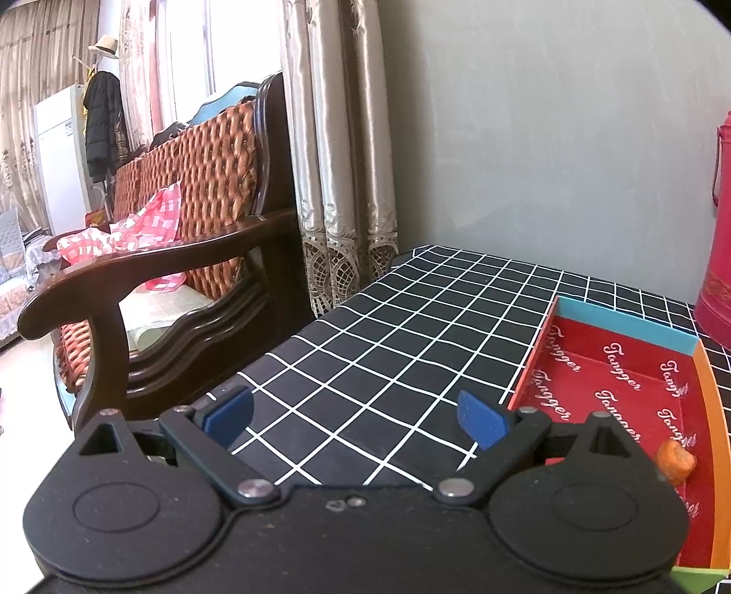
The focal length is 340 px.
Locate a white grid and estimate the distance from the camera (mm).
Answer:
(411, 347), 336 mm

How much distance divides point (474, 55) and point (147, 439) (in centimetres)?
64.2

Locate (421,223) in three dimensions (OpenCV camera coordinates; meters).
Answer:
(0.123, -0.170, 0.640)

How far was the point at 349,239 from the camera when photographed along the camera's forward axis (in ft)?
1.930

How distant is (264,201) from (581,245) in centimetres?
60.7

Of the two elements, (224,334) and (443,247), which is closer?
(443,247)

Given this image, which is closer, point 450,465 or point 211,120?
point 450,465

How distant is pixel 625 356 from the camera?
0.252m

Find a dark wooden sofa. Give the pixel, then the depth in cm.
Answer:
(183,256), 50.7 cm

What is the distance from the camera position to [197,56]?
977 millimetres

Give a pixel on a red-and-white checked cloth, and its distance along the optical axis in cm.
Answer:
(151, 224), 90.6 cm

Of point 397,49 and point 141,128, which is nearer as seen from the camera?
point 397,49

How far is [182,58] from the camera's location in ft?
3.421

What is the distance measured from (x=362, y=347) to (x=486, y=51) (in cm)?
51.9

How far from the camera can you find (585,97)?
35.4cm

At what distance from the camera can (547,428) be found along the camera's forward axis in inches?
3.17

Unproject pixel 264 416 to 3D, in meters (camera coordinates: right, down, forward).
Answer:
(-0.078, 0.087, 0.266)

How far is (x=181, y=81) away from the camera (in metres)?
1.104

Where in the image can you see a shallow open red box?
(544, 347)

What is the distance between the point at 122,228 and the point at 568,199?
4.050 ft

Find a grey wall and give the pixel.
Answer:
(548, 137)

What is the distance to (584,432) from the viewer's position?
76mm
